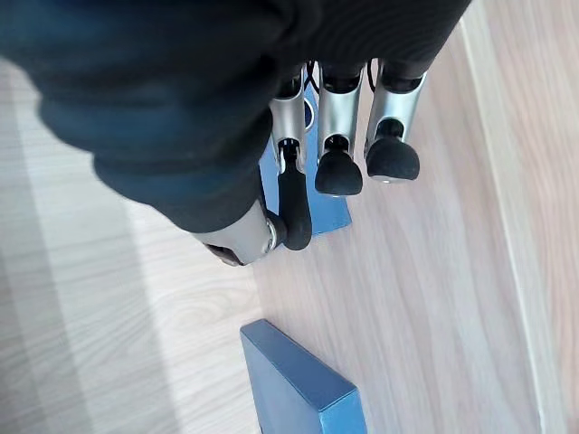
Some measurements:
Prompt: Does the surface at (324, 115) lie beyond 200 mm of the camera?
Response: no

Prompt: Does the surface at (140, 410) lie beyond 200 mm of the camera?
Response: yes

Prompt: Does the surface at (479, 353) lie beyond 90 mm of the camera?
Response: yes

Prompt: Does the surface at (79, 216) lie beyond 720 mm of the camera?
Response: no

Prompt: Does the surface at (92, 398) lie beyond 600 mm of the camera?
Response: no

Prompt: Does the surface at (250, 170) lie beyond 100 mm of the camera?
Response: no

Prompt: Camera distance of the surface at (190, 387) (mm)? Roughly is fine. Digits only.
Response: 399

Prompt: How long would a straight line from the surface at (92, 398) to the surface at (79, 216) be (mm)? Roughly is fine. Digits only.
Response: 227

